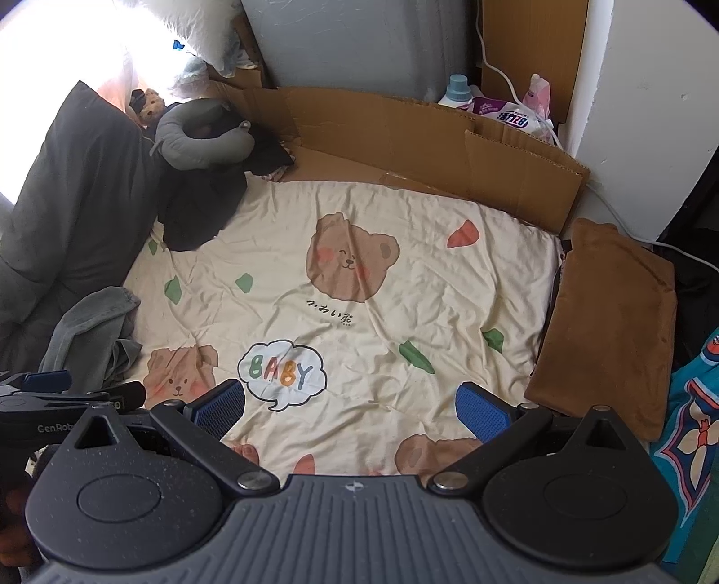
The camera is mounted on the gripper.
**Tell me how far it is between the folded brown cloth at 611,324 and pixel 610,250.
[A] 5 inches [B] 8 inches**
A

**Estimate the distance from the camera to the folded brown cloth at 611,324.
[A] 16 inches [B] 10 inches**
A

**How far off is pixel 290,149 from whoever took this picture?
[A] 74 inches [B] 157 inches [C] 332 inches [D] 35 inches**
D

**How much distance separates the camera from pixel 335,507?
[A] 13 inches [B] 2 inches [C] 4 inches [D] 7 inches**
B

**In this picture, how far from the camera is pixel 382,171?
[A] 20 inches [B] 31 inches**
B

